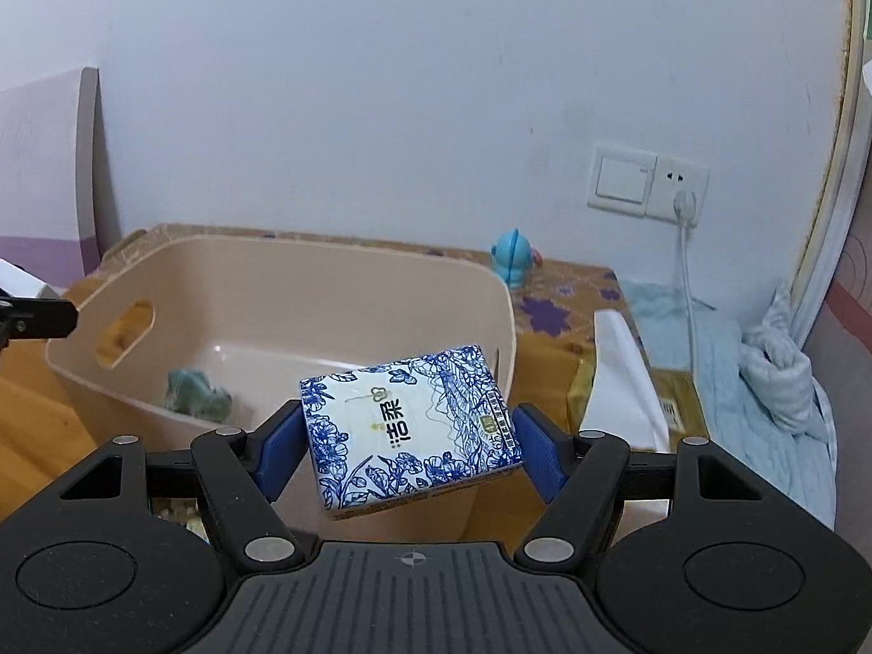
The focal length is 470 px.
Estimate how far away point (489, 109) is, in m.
0.571
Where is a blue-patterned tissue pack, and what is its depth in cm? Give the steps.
Location: (410, 433)
Endpoints: (309, 451), (507, 410)
Size in the image = sqrt((507 - 309)^2 + (451 - 410)^2) = 202 px
Real size: about 5.6 cm
Depth = focal length * real size / size in the image = 470 * 5.6 / 202 = 13.0 cm
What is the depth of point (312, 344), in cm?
42.6
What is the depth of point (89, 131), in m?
0.622
